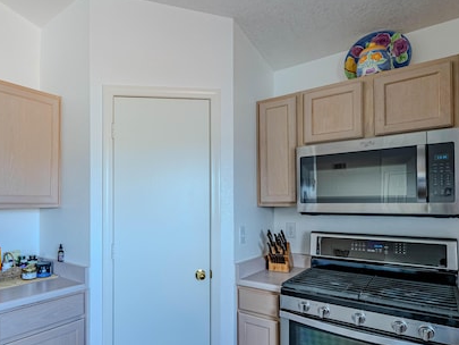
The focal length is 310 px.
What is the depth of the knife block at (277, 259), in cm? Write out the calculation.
Endpoints: (287, 241), (287, 272)
Physical span ≈ 23.3 cm
Apparent span = 272 - 241 = 31 px
Distance from the camera = focal length * physical span / apparent span = 310 * 23.3 / 31 = 233.0 cm
